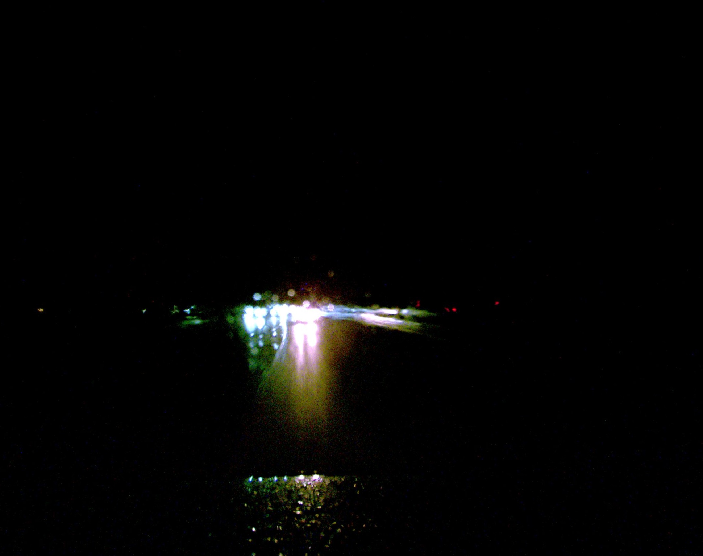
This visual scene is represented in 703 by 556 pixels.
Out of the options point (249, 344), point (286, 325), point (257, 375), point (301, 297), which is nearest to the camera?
point (257, 375)

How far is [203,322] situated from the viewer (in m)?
32.7

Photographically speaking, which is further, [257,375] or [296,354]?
[296,354]

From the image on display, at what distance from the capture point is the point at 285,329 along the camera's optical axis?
22.6m

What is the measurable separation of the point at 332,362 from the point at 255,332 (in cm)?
1307

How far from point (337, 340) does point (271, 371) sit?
258 inches

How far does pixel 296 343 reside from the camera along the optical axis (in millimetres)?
14094

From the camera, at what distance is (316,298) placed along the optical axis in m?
62.2

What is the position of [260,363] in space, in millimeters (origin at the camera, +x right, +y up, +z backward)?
(-2724, -2546, -9485)

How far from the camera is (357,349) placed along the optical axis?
1168 centimetres

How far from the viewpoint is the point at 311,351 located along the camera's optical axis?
37.6 ft

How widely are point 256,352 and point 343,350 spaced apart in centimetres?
327

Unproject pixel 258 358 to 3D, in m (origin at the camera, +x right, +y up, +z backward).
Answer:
(-3.03, -2.60, -10.39)

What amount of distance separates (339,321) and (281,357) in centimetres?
1779

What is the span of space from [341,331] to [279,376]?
35.9ft

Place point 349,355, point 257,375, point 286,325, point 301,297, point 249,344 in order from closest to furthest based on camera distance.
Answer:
point 257,375, point 349,355, point 249,344, point 286,325, point 301,297

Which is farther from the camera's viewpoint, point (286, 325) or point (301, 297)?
point (301, 297)

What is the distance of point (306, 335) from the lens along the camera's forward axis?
1737cm

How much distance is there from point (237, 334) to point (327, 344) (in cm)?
877

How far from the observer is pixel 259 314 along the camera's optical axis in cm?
4653

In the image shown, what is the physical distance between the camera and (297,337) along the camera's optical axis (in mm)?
16253

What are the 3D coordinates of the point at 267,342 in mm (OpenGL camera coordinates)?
(-3838, -2933, -14680)
